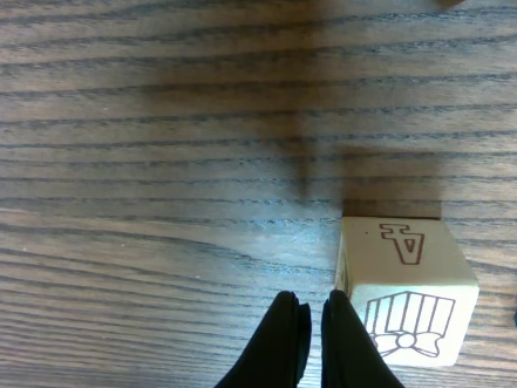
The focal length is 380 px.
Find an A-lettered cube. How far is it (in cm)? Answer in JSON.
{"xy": [406, 277], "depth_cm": 8.9}
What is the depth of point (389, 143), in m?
0.104
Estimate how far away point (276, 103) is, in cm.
10.0
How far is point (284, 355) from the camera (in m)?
0.067
